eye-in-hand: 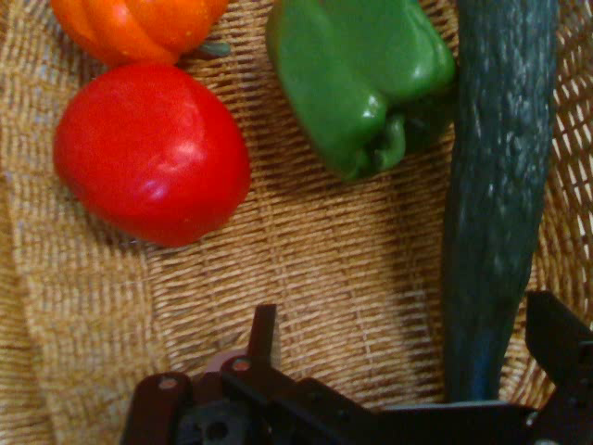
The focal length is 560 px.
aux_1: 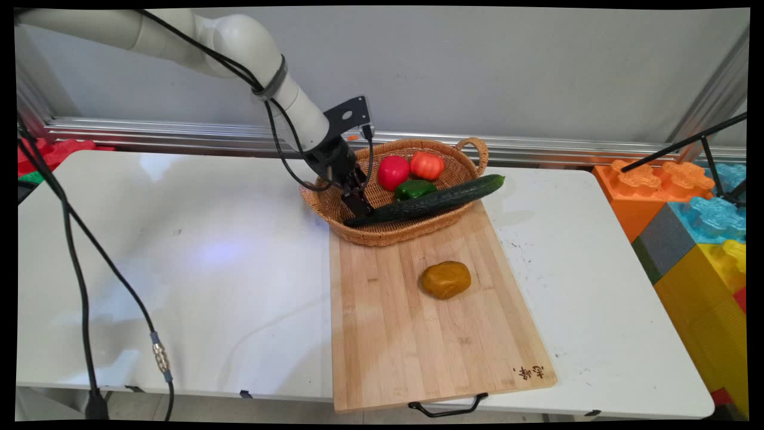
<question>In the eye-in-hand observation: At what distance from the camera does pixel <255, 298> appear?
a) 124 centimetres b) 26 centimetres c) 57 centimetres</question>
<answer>b) 26 centimetres</answer>
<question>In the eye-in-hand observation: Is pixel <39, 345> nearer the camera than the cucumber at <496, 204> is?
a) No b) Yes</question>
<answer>a) No</answer>
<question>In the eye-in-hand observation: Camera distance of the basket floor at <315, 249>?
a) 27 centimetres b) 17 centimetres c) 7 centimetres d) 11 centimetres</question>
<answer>a) 27 centimetres</answer>
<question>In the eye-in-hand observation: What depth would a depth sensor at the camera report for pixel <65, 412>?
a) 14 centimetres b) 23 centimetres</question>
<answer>b) 23 centimetres</answer>
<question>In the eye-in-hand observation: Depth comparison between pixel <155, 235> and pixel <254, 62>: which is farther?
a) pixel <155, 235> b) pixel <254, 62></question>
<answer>b) pixel <254, 62></answer>
